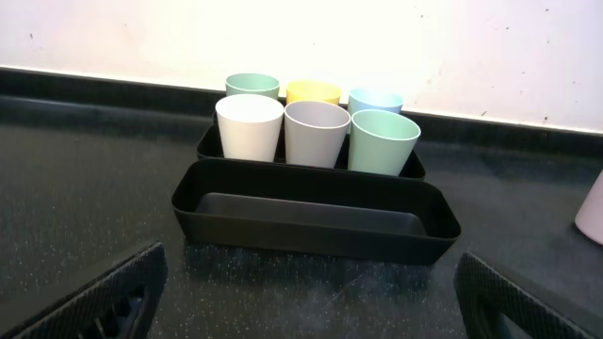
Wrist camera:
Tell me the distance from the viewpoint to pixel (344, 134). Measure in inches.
13.8 inches
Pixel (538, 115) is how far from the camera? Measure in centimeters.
50.9 centimeters
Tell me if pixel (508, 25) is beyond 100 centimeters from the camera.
no
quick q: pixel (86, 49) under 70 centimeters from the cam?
yes
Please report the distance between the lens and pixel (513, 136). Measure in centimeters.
51.0 centimeters
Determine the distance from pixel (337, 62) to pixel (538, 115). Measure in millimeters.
352 millimeters
